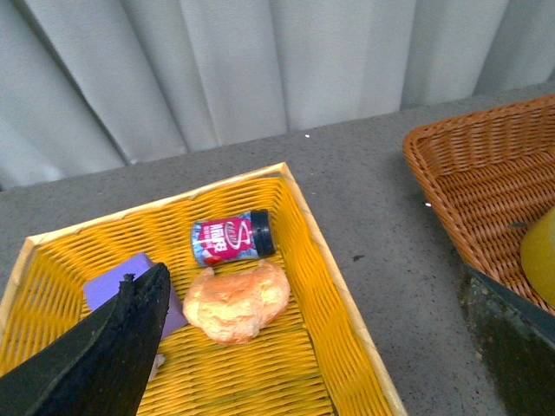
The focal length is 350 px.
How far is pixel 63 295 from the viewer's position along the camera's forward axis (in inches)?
13.55

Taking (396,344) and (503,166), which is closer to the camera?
(396,344)

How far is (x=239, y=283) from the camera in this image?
30.0 centimetres

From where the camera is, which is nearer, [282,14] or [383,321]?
[383,321]

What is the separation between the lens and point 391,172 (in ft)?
1.388

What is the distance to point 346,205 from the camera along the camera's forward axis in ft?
1.314

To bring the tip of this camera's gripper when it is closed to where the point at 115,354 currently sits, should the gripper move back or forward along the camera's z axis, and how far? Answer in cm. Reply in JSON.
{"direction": "back", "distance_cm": 3.0}

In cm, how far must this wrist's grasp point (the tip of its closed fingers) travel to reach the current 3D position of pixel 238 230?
23.1

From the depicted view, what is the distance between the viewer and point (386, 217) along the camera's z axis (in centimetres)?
38.5

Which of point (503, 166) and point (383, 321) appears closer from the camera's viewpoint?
point (383, 321)

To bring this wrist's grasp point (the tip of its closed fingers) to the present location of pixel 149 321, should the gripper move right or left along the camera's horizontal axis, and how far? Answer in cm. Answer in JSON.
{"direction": "left", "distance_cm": 4.2}

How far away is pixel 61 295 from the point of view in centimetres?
34.4

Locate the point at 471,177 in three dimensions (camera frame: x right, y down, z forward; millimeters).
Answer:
(222, -41, 393)

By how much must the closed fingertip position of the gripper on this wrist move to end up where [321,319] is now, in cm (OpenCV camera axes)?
(2.7, 7.1, 19.0)

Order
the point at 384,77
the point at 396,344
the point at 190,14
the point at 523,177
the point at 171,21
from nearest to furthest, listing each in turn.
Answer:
1. the point at 396,344
2. the point at 190,14
3. the point at 171,21
4. the point at 523,177
5. the point at 384,77

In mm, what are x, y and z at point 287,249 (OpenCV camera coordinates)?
(10, 36, 350)

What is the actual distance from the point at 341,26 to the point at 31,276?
41.0 centimetres

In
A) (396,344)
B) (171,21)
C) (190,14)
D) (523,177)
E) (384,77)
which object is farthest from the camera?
(384,77)

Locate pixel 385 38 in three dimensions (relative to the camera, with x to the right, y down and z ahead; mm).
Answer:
(126, -204, 401)

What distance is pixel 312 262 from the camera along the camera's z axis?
30.5 cm

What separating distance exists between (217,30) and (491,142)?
12.74 inches

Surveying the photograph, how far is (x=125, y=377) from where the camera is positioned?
7.7cm

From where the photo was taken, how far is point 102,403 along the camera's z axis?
69mm

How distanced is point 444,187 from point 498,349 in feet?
1.116

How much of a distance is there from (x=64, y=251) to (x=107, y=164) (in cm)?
16.4

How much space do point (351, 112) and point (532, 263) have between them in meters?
0.283

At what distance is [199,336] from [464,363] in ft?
0.765
